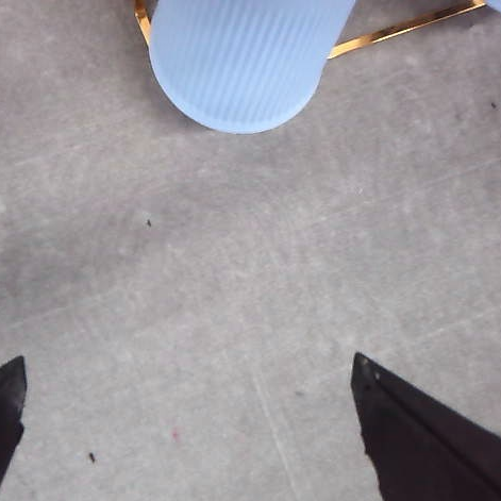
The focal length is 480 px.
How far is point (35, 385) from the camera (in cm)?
25.1
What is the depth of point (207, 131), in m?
0.276
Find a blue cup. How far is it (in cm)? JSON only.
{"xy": [238, 64], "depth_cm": 19.5}
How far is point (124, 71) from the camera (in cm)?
27.5
